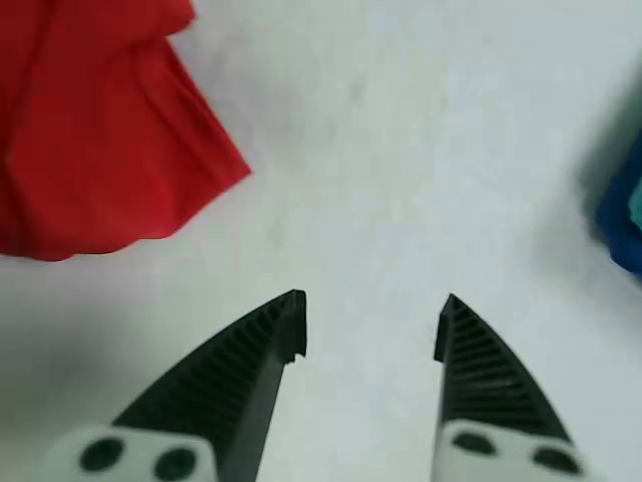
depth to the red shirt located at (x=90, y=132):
7.8 in
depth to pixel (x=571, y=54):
8.7 in
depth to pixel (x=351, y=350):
8.7 in
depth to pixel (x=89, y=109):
7.7 in
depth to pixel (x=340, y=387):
8.7 in
